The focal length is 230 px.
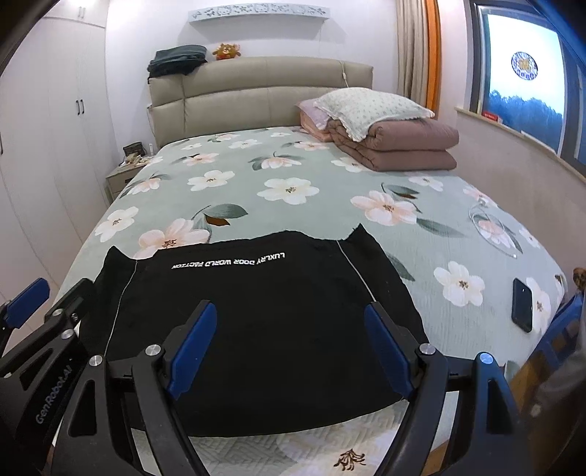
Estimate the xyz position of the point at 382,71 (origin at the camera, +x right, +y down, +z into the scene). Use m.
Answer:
(0.906, -1.721, 1.639)

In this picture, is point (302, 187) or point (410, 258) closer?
point (410, 258)

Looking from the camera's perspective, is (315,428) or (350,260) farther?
(350,260)

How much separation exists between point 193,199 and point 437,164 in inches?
44.04

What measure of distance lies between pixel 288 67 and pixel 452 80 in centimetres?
145.5

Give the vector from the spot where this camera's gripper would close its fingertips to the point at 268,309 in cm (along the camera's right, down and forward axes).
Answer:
(-3.4, 5.6, 17.0)

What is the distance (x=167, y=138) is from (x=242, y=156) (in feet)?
3.034

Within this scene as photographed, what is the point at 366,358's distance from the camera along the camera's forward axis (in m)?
0.264

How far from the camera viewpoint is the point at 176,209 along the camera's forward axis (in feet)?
2.114

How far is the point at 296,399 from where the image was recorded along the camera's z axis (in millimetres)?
220

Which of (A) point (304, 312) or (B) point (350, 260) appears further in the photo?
(B) point (350, 260)

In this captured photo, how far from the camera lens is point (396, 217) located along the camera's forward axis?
1.950 ft

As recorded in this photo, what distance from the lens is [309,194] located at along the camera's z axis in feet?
2.290

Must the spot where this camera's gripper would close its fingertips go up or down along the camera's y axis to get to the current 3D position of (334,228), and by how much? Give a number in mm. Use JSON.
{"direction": "up", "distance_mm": 71}

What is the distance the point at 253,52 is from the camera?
136.9 centimetres

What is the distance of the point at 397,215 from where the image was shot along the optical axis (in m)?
0.602

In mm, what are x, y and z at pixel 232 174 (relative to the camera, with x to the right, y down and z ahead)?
(-239, -268, 843)

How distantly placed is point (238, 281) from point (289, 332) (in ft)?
0.344

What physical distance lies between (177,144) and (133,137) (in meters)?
0.699

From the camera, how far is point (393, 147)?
2.715 feet

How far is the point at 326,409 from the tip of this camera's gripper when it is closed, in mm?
186

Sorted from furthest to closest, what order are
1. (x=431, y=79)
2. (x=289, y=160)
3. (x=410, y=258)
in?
(x=431, y=79), (x=289, y=160), (x=410, y=258)

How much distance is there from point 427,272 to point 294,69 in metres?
1.769

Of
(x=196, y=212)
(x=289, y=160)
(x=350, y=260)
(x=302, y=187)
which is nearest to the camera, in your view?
(x=350, y=260)

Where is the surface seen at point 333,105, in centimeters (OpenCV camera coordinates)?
(24.9, -82.1, 115.7)

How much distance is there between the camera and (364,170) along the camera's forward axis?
877 millimetres

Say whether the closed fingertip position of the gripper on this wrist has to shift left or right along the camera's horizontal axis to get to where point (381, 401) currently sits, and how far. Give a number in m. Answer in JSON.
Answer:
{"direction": "right", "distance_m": 0.111}
